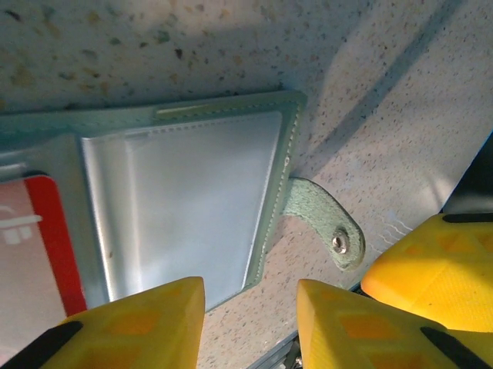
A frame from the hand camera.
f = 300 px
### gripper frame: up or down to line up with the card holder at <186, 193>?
up

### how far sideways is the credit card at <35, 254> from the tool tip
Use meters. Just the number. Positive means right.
-0.048

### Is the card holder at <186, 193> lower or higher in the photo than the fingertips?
higher

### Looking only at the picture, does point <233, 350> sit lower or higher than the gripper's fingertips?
lower

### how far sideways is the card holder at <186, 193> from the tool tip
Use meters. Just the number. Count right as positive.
-0.020

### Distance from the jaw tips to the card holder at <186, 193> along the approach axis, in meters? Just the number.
0.014

